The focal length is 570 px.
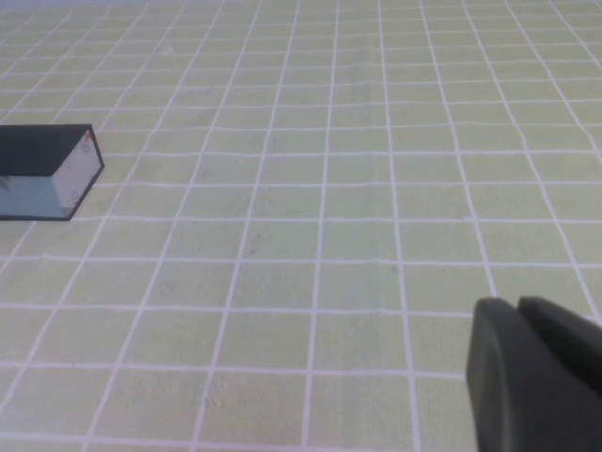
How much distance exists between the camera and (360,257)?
348 millimetres

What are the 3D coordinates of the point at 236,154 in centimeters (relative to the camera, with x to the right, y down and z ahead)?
(-4.9, -6.5, 44.8)

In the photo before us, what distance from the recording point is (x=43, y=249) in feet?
1.210

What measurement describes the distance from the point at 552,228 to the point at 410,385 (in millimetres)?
156

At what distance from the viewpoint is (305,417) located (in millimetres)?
266

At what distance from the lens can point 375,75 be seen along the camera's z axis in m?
0.541

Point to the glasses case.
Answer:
(46,173)

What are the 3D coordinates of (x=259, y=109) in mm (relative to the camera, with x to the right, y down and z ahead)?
(-35, -113, 503)

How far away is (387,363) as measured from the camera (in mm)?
288

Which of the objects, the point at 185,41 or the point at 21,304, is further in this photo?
the point at 185,41

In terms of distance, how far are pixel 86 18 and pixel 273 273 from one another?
53.9 centimetres

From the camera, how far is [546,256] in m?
0.343

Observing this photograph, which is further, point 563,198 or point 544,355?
point 563,198

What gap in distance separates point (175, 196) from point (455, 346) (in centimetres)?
22.1

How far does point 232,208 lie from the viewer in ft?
1.289

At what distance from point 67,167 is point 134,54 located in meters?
0.283

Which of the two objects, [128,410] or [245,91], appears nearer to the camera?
[128,410]

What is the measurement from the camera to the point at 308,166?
428 millimetres
